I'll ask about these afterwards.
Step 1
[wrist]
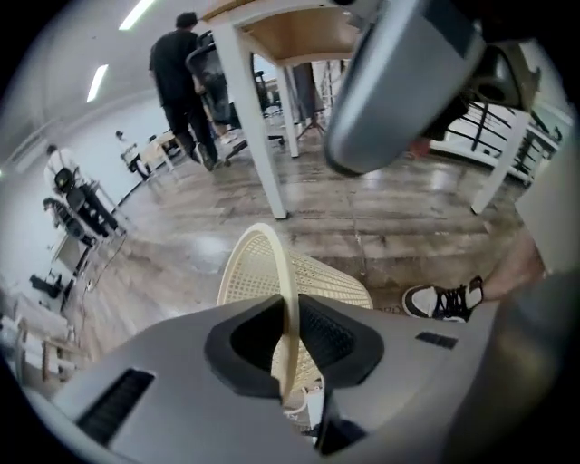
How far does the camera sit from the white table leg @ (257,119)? about 31.2 cm
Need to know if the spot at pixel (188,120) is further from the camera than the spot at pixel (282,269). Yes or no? yes
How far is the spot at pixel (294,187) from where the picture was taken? about 76.7 cm
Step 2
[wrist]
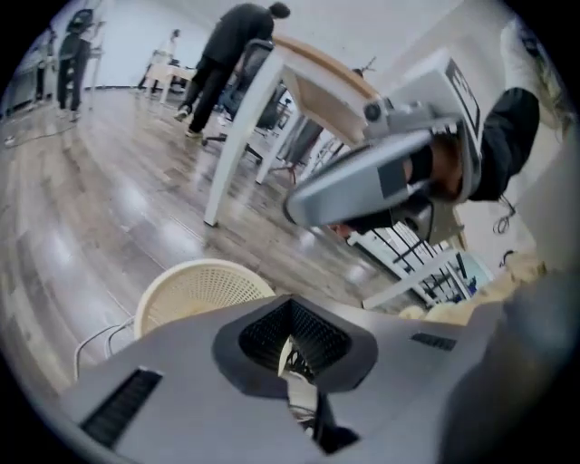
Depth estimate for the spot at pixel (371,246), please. about 147.9 cm
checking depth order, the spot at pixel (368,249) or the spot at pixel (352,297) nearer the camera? the spot at pixel (352,297)
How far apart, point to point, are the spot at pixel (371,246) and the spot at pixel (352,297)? about 87.1 cm
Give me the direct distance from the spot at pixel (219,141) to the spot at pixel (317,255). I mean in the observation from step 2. about 164.8 cm
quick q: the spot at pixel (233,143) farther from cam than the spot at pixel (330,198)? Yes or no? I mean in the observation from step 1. yes
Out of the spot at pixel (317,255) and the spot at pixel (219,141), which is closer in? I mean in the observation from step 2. the spot at pixel (317,255)
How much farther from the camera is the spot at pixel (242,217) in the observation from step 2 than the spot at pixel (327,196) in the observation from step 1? 11.3 cm
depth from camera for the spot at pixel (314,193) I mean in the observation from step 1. about 69.7 cm
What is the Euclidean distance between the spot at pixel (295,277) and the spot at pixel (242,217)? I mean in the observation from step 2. about 46.2 cm
